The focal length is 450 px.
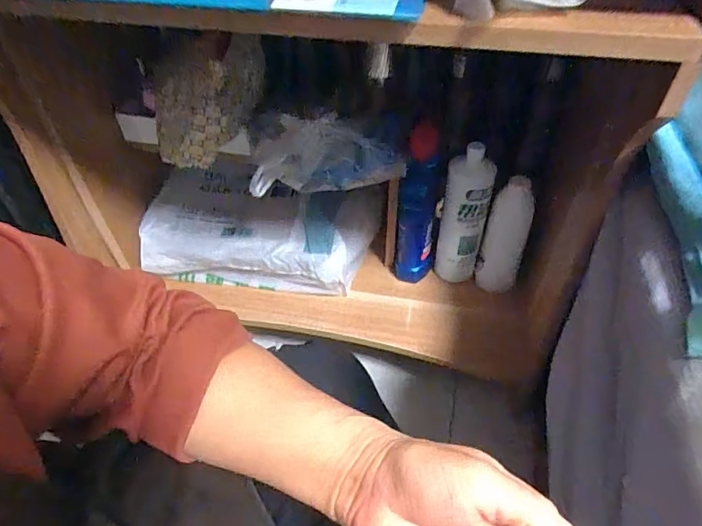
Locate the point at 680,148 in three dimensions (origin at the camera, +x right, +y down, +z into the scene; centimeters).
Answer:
(28.7, -10.0, 38.1)

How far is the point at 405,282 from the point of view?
84.3cm

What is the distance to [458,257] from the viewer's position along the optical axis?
79.5cm

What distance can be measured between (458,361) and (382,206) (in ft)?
0.96

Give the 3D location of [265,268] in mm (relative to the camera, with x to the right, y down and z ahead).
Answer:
(-148, 10, 798)

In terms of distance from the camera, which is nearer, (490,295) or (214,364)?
(214,364)

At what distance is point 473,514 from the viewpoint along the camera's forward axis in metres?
0.20

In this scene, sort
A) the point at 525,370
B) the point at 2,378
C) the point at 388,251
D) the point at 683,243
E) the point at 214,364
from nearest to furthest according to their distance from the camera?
1. the point at 2,378
2. the point at 214,364
3. the point at 683,243
4. the point at 525,370
5. the point at 388,251

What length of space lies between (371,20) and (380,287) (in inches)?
22.53

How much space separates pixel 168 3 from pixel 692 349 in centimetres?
47.4

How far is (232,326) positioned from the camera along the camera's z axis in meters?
0.31

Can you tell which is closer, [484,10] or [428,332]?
[484,10]

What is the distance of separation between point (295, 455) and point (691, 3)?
41.4 centimetres

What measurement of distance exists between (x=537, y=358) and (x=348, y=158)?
408mm

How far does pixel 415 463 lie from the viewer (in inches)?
8.38

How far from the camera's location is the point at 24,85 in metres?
0.65

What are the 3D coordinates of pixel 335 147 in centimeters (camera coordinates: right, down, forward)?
(-2.2, -17.0, 66.3)

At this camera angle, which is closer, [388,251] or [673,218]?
[673,218]

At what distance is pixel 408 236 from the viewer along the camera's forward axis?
0.81 metres

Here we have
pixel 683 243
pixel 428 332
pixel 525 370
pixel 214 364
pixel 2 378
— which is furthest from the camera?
pixel 428 332

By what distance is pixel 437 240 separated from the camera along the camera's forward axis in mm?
795

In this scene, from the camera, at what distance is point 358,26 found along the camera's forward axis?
317 mm

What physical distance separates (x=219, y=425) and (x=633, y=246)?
40.5cm
